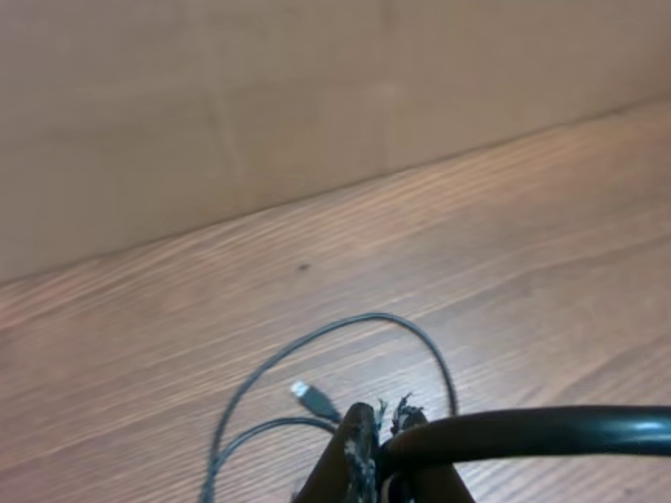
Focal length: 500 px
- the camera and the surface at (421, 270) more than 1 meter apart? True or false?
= False.
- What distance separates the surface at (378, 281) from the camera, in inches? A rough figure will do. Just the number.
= 18
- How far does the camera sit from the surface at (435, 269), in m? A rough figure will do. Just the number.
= 0.47
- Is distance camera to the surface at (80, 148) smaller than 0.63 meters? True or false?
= True.
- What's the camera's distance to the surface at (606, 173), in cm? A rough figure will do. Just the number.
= 52
